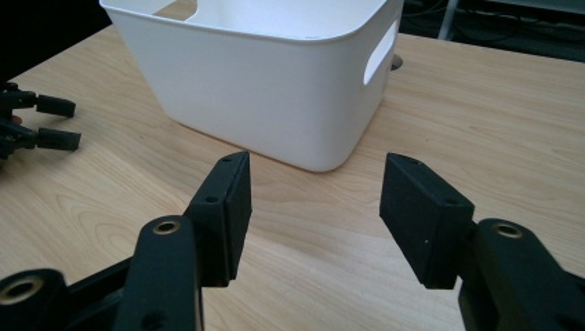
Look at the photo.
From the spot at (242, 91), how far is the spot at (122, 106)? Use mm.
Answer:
It comes to 258 millimeters.
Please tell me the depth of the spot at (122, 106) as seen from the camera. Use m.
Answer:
Estimated at 0.417 meters.
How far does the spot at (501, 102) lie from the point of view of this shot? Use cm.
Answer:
The camera is 34.4 centimeters from the spot at (501, 102).
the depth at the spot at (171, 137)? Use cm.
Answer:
Close to 36.4 centimeters.
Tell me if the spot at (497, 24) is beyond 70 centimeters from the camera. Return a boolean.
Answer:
True
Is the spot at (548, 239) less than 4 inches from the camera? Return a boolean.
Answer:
False
